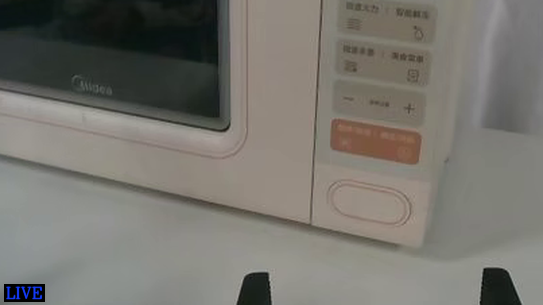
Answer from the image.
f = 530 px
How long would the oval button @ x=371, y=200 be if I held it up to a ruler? 5.6cm
